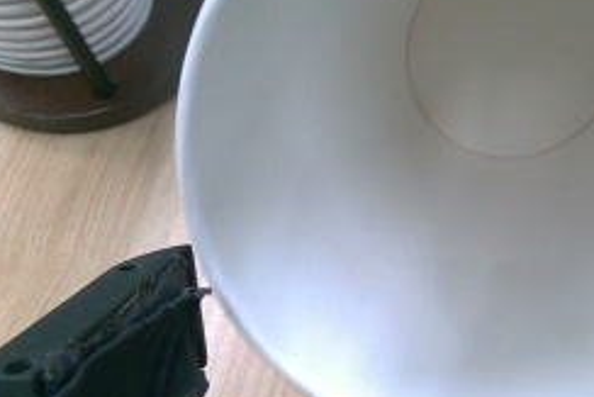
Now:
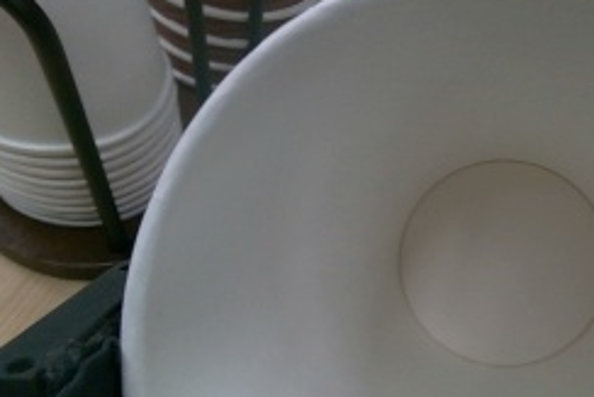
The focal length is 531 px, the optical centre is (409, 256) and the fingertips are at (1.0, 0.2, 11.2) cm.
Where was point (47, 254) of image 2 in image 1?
[32, 108]
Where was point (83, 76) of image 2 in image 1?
out of view
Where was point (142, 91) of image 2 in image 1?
out of view
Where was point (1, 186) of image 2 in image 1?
out of view
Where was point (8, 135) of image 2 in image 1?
out of view
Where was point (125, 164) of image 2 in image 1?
out of view
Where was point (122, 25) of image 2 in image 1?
out of view
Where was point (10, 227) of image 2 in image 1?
out of view
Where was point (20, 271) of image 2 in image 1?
[11, 131]
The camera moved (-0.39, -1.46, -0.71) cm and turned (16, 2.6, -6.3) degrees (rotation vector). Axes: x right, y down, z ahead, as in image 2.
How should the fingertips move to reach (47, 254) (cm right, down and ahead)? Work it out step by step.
Same point in image 1: (32, 108)
Lens distortion: small, but the point shifts too little to triangulate reliably
Estimated depth ~ 20.5 cm
Right of the camera = (x - centre x) * depth / focal length = (47 - 409) * 20.5 / 531 = -14.0 cm
Down from the camera = (y - centre y) * depth / focal length = (254 - 256) * 20.5 / 531 = -0.1 cm
Offset = (right, down, depth) - fingertips = (-14.0, -0.1, 20.5) - (1.0, 0.2, 11.2) = (-15.0, -0.3, 9.3) cm
If I closed now, would that point be between the fingertips? no
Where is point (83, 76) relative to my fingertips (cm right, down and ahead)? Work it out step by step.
Same point in image 1: out of view, so can't triangulate
Estimated depth ~ 16.6 cm
Right of the camera = (x - centre x) * depth / focal length = (83 - 409) * 16.6 / 531 = -10.2 cm
Down from the camera = (y - centre y) * depth / focal length = (76 - 256) * 16.6 / 531 = -5.6 cm
Offset = (right, down, depth) - fingertips = (-10.2, -5.6, 16.6) - (1.0, 0.2, 11.2) = (-11.2, -5.8, 5.4) cm
If I closed now, would that point be between the fingertips? no
